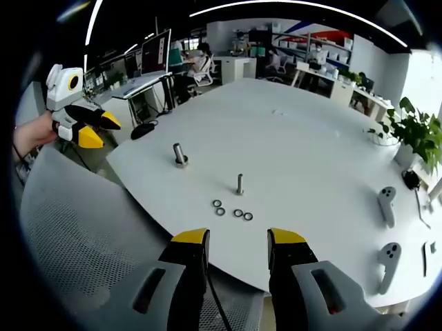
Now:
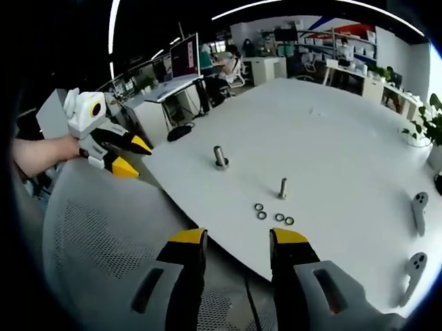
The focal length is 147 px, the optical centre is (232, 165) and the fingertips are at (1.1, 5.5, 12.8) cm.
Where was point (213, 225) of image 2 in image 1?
[172, 223]
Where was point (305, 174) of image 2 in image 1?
[264, 170]
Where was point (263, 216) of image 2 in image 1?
[221, 212]
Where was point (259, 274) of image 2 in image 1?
[227, 272]
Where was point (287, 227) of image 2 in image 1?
[247, 222]
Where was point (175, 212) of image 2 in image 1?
[137, 210]
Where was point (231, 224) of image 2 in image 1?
[191, 221]
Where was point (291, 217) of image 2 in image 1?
[249, 213]
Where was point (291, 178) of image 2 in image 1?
[250, 175]
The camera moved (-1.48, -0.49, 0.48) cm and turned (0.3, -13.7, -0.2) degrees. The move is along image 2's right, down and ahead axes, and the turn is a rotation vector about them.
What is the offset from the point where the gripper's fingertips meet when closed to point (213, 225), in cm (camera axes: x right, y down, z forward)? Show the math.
In image 1: (172, 223)
Lens distortion: too large to triangulate
Estimated depth ≈ 27.2 cm
Right of the camera ≈ -3.9 cm
Down from the camera ≈ 12.0 cm
Offset = (right, down, depth) - fingertips = (-3.9, 12.0, 27.2) - (1.1, 5.5, 12.8) = (-5.0, 6.5, 14.4) cm
Between the fingers? no
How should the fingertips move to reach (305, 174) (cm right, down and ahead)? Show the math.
In image 1: (264, 170)
Lens distortion: small
Corrected for the turn = (264, 170) rotated by (-0.3, 13.7, 0.2) degrees = (304, 171)
Disparity in y = 171 - 174 = -3 px, too small to triangulate
Estimated depth ≈ 31.8 cm
Right of the camera ≈ 17.3 cm
Down from the camera ≈ 2.0 cm
Offset = (right, down, depth) - fingertips = (17.3, 2.0, 31.8) - (1.1, 5.5, 12.8) = (16.2, -3.5, 19.0) cm
Between the fingers? no
